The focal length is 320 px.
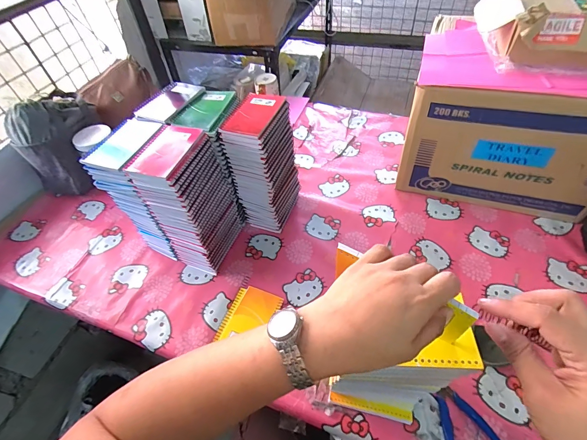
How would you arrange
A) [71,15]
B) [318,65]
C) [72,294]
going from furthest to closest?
[318,65], [71,15], [72,294]

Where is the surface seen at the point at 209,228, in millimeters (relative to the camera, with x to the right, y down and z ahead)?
(-167, 17, 629)

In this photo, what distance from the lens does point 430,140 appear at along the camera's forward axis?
0.681 meters

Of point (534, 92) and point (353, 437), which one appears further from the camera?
point (534, 92)

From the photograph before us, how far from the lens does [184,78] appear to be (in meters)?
1.463

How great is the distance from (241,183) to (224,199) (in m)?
0.053

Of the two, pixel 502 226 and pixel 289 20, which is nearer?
pixel 502 226

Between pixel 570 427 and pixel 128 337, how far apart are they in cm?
66.7

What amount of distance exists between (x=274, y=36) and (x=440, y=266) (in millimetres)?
894

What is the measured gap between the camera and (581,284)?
0.623 meters

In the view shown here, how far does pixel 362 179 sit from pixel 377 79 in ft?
4.052

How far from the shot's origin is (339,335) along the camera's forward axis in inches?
9.23

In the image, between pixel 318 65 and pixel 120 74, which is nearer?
pixel 120 74

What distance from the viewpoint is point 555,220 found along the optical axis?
716mm

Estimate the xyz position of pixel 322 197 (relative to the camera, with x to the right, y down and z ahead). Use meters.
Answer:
(0.077, -0.060, 0.828)

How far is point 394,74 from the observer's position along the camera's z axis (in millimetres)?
1799

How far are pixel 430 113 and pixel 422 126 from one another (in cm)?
3.4

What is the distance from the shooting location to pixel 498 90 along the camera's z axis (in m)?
0.564

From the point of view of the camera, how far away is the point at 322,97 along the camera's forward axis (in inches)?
63.77

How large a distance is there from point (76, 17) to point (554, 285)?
4.769 ft

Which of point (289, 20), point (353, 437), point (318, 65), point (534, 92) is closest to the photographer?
point (353, 437)

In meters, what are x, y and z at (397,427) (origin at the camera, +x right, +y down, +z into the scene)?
(0.164, 0.328, 0.498)

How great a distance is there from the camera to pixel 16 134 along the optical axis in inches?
30.08
